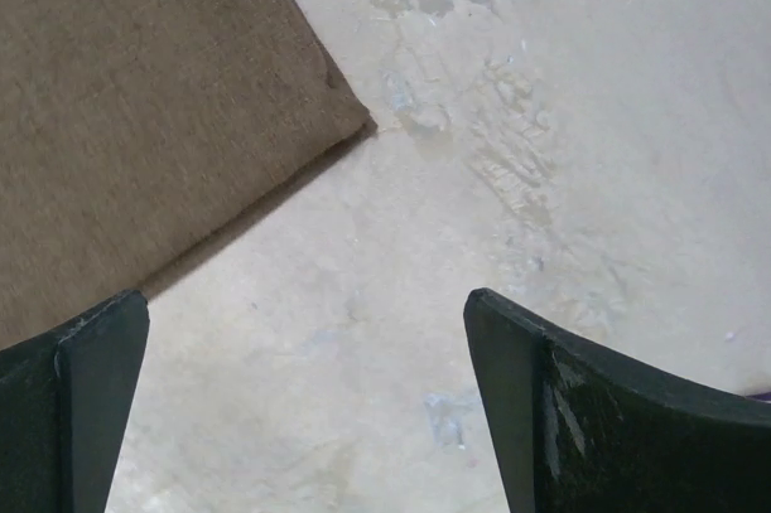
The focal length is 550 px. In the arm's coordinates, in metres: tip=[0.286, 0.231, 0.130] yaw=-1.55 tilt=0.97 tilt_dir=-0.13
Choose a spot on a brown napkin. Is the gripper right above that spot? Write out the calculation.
Brown napkin: pixel (51, 92)
Spot straight below the gripper: (256, 289)
Gap right in the picture ≈ -0.092 m
Gap up in the picture ≈ 0.087 m
Picture right, in the arm's axes = (cos(yaw), sin(yaw)) = (cos(-1.55), sin(-1.55)) = (0.021, -1.000)
Picture up, in the arm's axes = (-sin(yaw), cos(yaw)) = (1.000, 0.021)
Move = gap right × picture right + gap up × picture up = -0.092 × (0.021, -1.000) + 0.087 × (1.000, 0.021) = (0.085, 0.094) m
Target = tip + move = (0.286, 0.231) + (0.085, 0.094) = (0.371, 0.325) m
Length of the move = √(0.085² + 0.094²) = 0.127 m
Lined up (within 0.02 m)? 0.127 ≥ 0.02, so no
